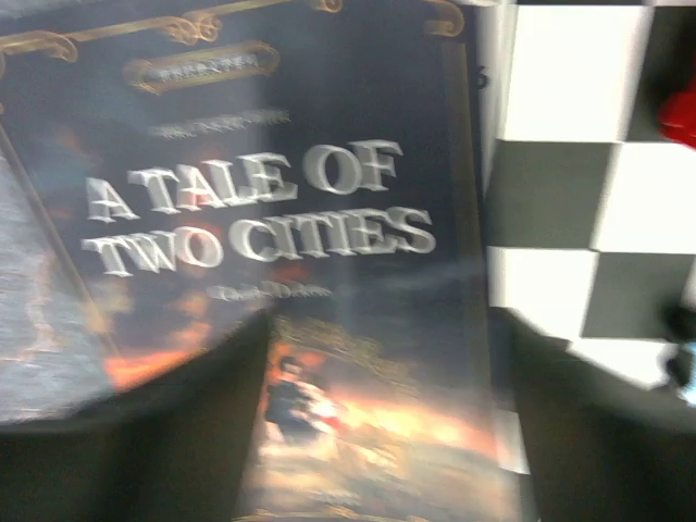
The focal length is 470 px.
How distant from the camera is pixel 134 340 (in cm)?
16.6

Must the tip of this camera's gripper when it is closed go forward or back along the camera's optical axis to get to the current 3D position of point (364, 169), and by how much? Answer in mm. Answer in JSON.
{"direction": "back", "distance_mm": 22}

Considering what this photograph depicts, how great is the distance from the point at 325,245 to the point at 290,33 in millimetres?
56

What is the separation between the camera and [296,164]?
0.420ft

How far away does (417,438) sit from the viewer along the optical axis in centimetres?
16.6

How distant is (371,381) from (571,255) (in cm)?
8.0

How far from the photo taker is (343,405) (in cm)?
16.2

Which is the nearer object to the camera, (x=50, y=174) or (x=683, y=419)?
(x=683, y=419)

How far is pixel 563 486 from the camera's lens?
0.302ft

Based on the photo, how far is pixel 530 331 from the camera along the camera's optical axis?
120mm

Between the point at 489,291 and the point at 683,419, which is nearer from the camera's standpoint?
the point at 683,419

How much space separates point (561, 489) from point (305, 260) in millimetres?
88

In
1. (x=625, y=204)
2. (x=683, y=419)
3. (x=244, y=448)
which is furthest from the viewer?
(x=625, y=204)

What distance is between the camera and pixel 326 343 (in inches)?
6.01

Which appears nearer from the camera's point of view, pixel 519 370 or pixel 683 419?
pixel 683 419

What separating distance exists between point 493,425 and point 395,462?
3.8cm

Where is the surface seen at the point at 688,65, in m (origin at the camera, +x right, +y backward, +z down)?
(0.096, -0.123, -0.055)

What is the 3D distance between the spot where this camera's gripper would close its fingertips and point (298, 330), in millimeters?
28

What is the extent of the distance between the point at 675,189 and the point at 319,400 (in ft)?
0.446

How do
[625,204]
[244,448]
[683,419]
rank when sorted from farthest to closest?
[625,204] > [244,448] > [683,419]

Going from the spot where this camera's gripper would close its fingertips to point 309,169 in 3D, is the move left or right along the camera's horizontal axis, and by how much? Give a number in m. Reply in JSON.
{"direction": "left", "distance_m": 0.023}

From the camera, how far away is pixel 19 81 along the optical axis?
133 millimetres

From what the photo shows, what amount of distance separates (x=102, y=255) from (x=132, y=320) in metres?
0.024

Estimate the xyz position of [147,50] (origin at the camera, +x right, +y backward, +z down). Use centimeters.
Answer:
(-5.0, -12.3, -5.3)

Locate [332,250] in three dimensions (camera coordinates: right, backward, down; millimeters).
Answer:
(-4, -139, -3)

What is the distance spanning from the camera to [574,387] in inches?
3.38

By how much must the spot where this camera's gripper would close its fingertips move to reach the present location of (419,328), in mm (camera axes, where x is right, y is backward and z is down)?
(10, 0, 3)
